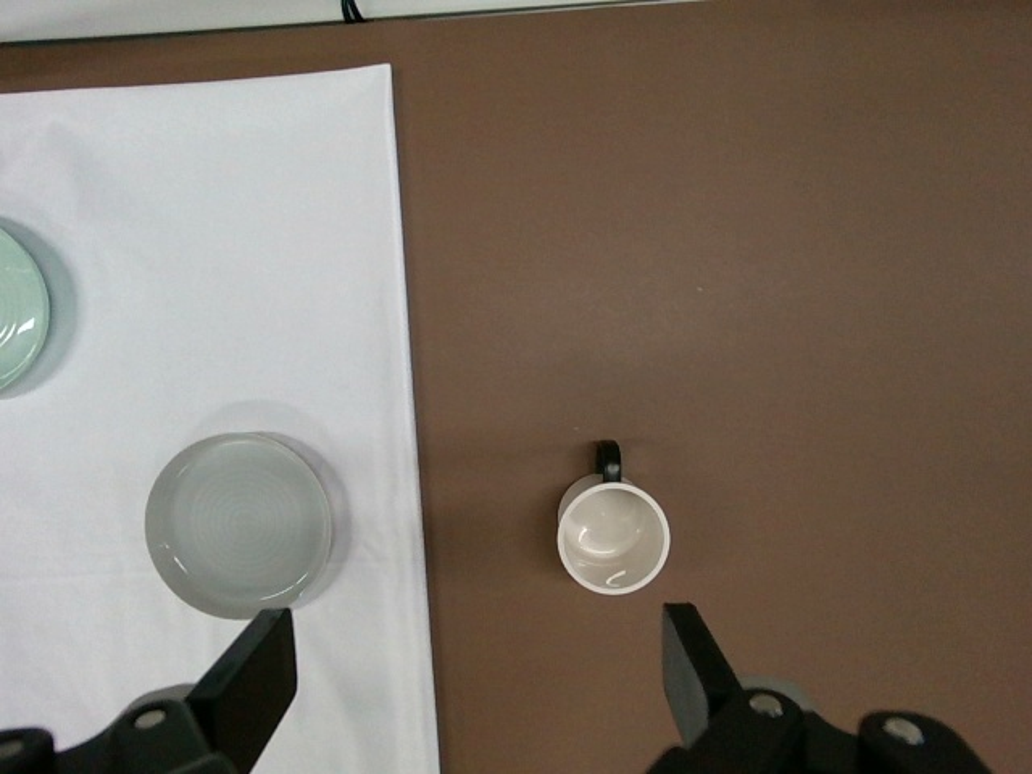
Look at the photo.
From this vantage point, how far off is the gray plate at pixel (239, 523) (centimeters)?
61.2 cm.
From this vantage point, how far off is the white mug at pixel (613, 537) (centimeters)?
60.1 cm.
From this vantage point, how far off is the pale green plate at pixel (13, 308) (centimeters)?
60.9 cm.
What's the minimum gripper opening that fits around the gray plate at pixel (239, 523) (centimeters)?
18.8 cm.
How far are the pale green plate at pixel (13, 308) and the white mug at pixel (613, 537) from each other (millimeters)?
629 mm.
